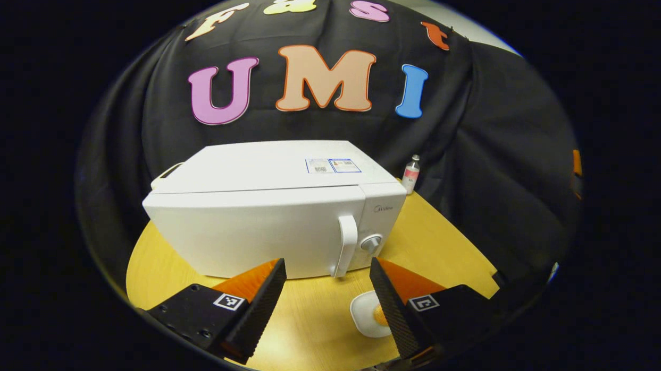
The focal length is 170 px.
From the viewpoint of this photo, the vertical handle at (345, 244) is 0.212 metres away.
The depth of the white microwave oven at (265, 217) is 0.194 metres.
The range from the camera to the spot at pixel (237, 184) is 0.199 metres.
The scene depth at the small bottle at (411, 174) is 0.574 metres.
From where the picture was taken, the knob at (370, 242) is about 0.255 metres away.
The distance from the camera to the wooden table at (441, 244) comes out to 0.418 metres.
The spot at pixel (382, 136) sits 0.639 metres from the camera.
Looking through the camera, the spot at pixel (365, 312) is about 0.234 metres away.
